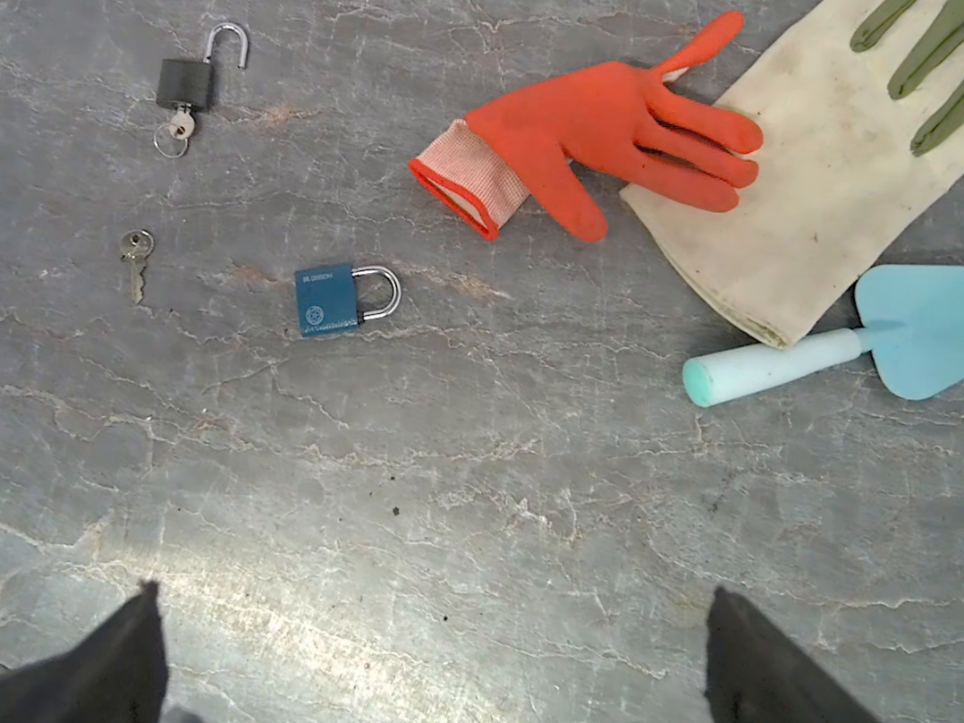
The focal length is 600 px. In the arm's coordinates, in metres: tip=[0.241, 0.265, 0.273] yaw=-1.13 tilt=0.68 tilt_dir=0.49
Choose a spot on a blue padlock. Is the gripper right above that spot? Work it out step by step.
Blue padlock: at (327, 302)
Spot straight below the gripper: (447, 477)
Offset right in the image ≈ -0.069 m
Offset up in the image ≈ 0.095 m
Image right, in the arm's axes = (cos(yaw), sin(yaw)) = (cos(-1.13), sin(-1.13)) = (0.427, -0.904)
Image up, in the arm's axes = (-sin(yaw), cos(yaw)) = (0.904, 0.427)
Move = offset right * image right + offset up * image up = -0.069 * (0.427, -0.904) + 0.095 * (0.904, 0.427) = (0.056, 0.103) m
New position = tip + move = (0.241, 0.265) + (0.056, 0.103) = (0.297, 0.368) m
Distance to move = sqrt(0.056^2 + 0.103^2) = 0.117 m
Lined up (within 0.02 m)? 0.117 >= 0.02, so no
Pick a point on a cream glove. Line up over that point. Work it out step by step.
Cream glove: at (887, 90)
Spot straight below the gripper: (447, 477)
Offset right in the image ≈ 0.272 m
Offset up in the image ≈ 0.212 m
Image right, in the arm's axes = (cos(yaw), sin(yaw)) = (cos(-1.13), sin(-1.13)) = (0.427, -0.904)
Image up, in the arm's axes = (-sin(yaw), cos(yaw)) = (0.904, 0.427)
Move = offset right * image right + offset up * image up = 0.272 * (0.427, -0.904) + 0.212 * (0.904, 0.427) = (0.308, -0.155) m
New position = tip + move = (0.241, 0.265) + (0.308, -0.155) = (0.549, 0.110) m
Distance to move = sqrt(0.308^2 + (-0.155)^2) = 0.345 m
Lined up to begin with (within 0.02 m)? 0.345 >= 0.02, so no
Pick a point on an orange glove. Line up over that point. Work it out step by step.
Orange glove: at (589, 116)
Spot straight below the gripper: (447, 477)
Offset right in the image ≈ 0.086 m
Offset up in the image ≈ 0.193 m
Image right, in the arm's axes = (cos(yaw), sin(yaw)) = (cos(-1.13), sin(-1.13)) = (0.427, -0.904)
Image up, in the arm's axes = (-sin(yaw), cos(yaw)) = (0.904, 0.427)
Move = offset right * image right + offset up * image up = 0.086 * (0.427, -0.904) + 0.193 * (0.904, 0.427) = (0.211, 0.005) m
New position = tip + move = (0.241, 0.265) + (0.211, 0.005) = (0.452, 0.270) m
Distance to move = sqrt(0.211^2 + 0.005^2) = 0.211 m
Lined up to begin with (within 0.02 m)? 0.211 >= 0.02, so no
